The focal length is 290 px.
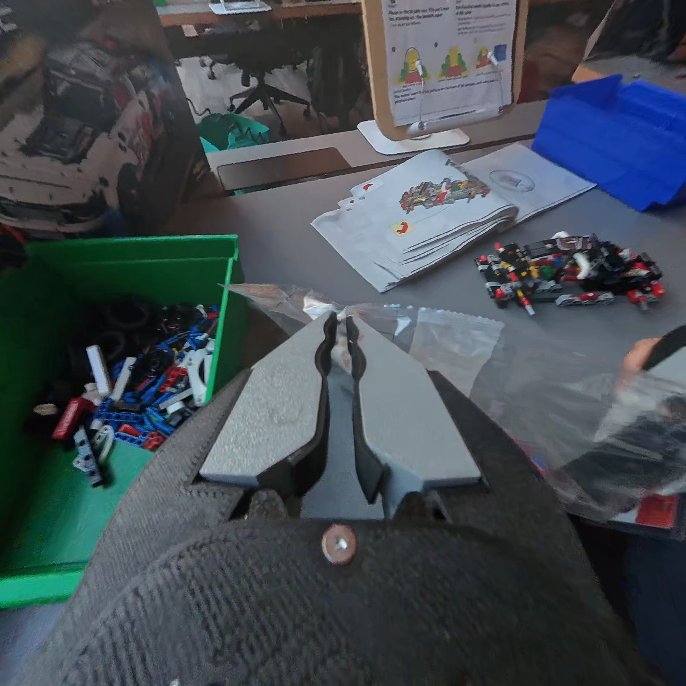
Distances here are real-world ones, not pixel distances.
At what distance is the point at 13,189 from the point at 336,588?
1.451 feet

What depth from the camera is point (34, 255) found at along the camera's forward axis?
0.992 ft

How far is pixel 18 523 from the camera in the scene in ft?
0.817

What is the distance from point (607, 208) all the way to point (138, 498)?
2.468 ft

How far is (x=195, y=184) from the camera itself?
0.528 m

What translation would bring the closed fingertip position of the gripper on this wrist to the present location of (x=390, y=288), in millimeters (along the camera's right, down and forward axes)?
(67, -62, 256)

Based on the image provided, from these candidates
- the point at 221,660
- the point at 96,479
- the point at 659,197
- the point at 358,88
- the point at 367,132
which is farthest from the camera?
the point at 358,88

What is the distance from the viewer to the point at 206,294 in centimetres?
36.3

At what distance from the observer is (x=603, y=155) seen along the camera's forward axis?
53.3 centimetres

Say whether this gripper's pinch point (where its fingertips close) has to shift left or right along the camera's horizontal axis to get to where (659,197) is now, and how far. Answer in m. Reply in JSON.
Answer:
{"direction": "right", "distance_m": 0.538}

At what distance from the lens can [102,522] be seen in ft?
0.825

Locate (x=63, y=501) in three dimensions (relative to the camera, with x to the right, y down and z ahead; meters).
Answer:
(-0.252, 0.143, 0.259)

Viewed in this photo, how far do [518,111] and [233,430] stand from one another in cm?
105.1

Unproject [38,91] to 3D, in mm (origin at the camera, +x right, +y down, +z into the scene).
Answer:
(-304, -251, 288)

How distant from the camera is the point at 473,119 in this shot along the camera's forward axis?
0.567 meters

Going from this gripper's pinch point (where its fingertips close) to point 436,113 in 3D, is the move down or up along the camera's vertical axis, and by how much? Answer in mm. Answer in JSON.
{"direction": "up", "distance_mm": 412}

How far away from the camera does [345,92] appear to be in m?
1.847

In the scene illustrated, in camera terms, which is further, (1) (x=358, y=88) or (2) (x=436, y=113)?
(1) (x=358, y=88)

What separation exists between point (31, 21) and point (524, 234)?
645 mm

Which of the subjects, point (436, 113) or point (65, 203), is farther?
point (436, 113)

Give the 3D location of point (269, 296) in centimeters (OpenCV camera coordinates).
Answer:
(-4.5, -2.9, 17.7)

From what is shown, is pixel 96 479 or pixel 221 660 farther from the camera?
pixel 96 479

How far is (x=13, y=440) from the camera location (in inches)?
10.00

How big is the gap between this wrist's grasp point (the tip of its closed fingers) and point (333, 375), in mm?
194

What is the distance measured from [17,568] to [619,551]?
0.557 meters

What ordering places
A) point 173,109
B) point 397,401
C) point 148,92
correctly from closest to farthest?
point 397,401, point 148,92, point 173,109

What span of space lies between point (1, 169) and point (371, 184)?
0.470 m
